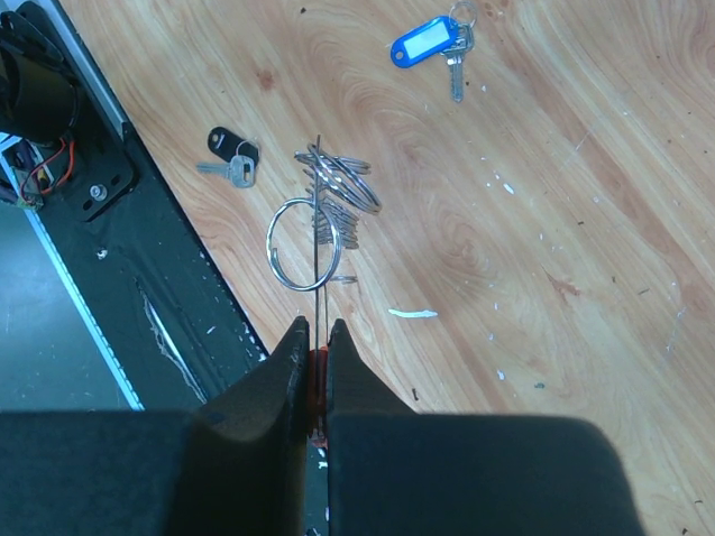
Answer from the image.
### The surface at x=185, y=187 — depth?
385 millimeters

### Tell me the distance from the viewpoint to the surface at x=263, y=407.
79 millimeters

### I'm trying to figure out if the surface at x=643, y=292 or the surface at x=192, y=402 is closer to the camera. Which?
The surface at x=643, y=292

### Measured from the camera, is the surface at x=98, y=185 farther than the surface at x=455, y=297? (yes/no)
Yes

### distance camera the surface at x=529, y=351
324 millimeters

